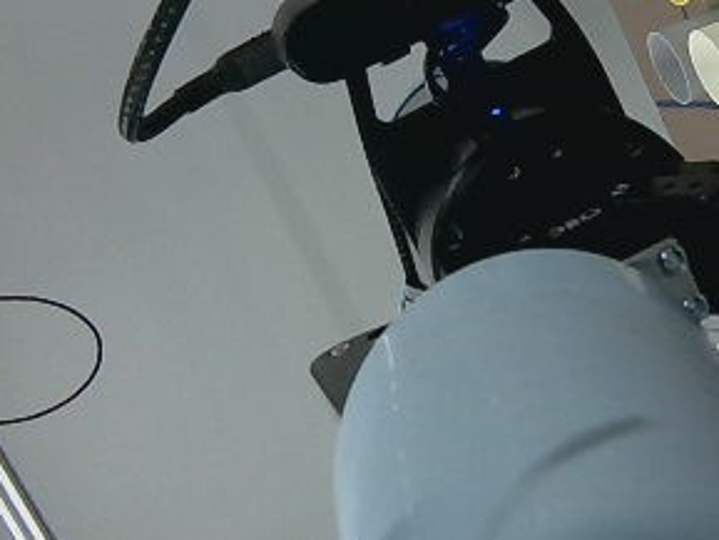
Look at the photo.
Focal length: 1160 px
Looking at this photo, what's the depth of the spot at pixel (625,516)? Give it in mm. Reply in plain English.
In camera coordinates, the spot at pixel (625,516) has a depth of 137 mm.
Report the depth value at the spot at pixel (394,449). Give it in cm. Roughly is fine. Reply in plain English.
In this image, the depth of the spot at pixel (394,449) is roughly 18 cm.
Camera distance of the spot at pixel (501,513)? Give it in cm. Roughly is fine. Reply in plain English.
The distance from the camera to the spot at pixel (501,513) is 15 cm.
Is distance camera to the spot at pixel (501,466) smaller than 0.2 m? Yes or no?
yes
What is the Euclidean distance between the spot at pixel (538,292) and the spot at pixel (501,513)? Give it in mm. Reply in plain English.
As the crow flies, the spot at pixel (538,292) to the spot at pixel (501,513) is 50 mm.
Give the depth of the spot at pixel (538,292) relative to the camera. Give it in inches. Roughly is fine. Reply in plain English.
Along the camera's viewing axis, the spot at pixel (538,292) is 7 in out.
